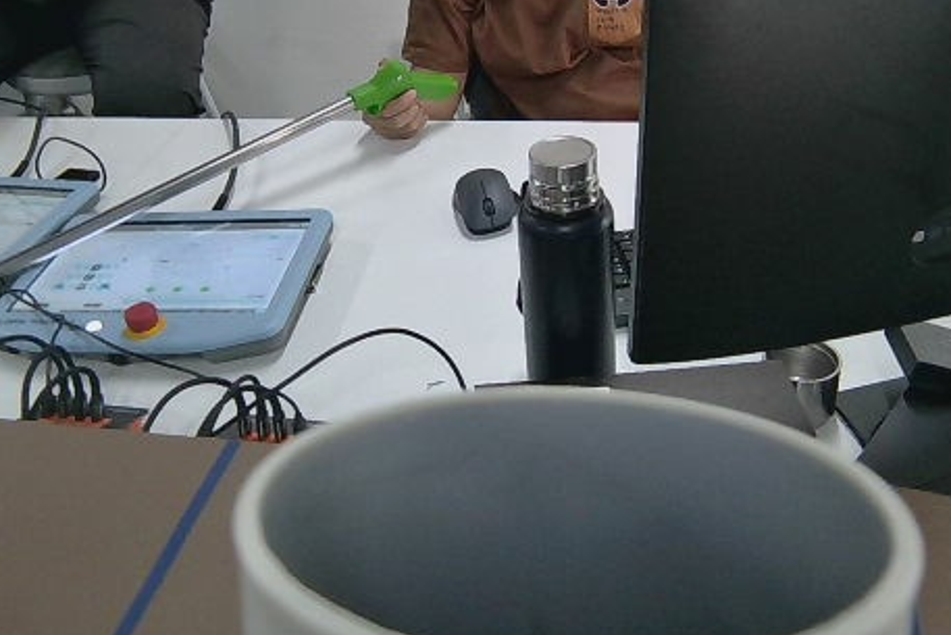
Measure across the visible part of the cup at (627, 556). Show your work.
Real span ≈ 8.1 cm
Edge pixels: (240, 556), (920, 556)
Apparent span = 920 - 240 = 680 px
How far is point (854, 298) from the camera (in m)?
0.608
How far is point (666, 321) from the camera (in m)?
0.593
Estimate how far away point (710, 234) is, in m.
0.559
